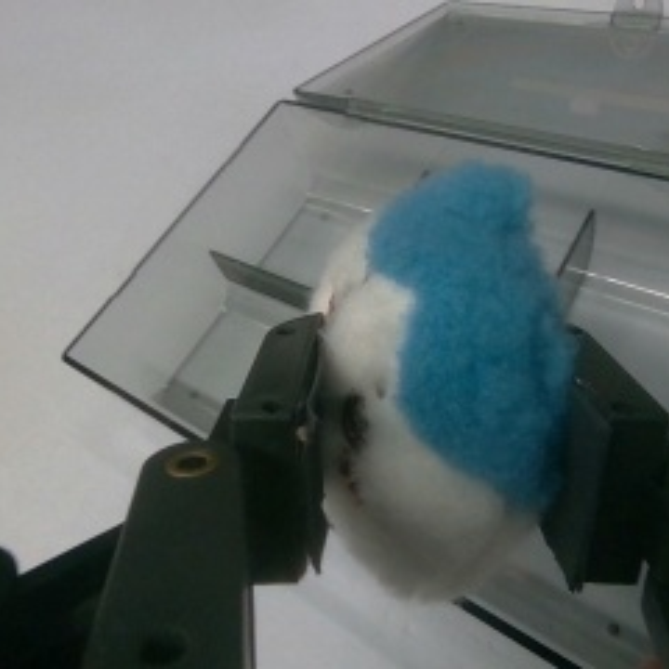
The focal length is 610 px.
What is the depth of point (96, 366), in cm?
19.6
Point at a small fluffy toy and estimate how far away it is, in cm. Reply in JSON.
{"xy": [450, 347], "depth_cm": 8.1}
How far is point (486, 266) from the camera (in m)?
0.084
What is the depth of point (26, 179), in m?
0.330
